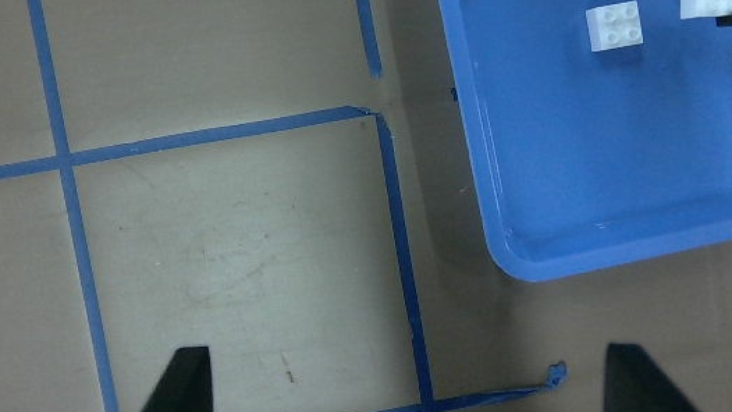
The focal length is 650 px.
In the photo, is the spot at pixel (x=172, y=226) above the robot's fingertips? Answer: yes
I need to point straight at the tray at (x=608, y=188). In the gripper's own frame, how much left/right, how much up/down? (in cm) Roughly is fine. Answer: right 18 centimeters, down 3 centimeters
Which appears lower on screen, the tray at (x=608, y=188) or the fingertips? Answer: the fingertips
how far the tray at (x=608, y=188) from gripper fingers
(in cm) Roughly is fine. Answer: 39 centimeters
